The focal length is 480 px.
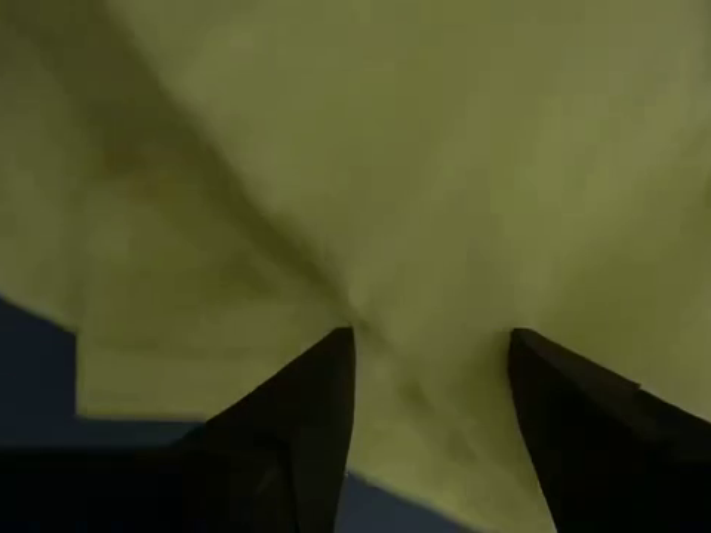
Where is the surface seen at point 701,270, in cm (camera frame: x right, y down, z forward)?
(10.0, 0.1, 12.9)

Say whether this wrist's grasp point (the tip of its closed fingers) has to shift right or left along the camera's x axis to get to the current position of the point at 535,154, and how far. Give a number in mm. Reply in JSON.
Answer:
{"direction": "right", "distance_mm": 28}

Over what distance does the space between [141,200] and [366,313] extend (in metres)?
0.06

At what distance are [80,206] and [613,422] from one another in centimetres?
12.1

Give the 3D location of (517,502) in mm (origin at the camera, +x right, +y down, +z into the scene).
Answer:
(45, 66, 129)

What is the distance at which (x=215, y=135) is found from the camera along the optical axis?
11.8 cm

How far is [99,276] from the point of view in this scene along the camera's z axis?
4.76 inches

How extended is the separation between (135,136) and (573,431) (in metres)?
0.11

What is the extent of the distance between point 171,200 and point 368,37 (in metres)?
0.06

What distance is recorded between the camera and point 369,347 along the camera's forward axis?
0.406 ft

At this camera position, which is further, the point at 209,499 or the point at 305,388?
the point at 305,388

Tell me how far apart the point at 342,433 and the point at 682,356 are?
10.3 centimetres

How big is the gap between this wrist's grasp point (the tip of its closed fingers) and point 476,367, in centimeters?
2.3

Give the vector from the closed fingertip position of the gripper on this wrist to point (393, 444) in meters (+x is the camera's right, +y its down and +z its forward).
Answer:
(-0.010, 0.027, 0.019)

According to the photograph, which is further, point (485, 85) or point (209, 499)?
point (485, 85)

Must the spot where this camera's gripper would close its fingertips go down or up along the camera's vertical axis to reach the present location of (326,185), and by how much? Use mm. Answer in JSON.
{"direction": "up", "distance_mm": 40}

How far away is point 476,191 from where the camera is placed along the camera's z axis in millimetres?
124

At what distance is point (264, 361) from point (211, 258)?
0.03 m

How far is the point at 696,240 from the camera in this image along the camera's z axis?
13.0 cm

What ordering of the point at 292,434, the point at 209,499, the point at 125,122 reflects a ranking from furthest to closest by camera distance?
the point at 125,122 > the point at 292,434 > the point at 209,499

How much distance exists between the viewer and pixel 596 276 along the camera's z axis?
0.426ft

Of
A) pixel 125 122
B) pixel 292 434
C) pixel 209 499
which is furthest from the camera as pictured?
pixel 125 122

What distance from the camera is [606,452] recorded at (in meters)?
0.06

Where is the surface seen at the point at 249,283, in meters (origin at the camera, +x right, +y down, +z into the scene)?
(-0.027, 0.004, 0.125)

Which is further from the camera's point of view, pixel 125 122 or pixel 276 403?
pixel 125 122

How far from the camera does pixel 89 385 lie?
4.80 inches

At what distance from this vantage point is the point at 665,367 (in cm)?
12.8
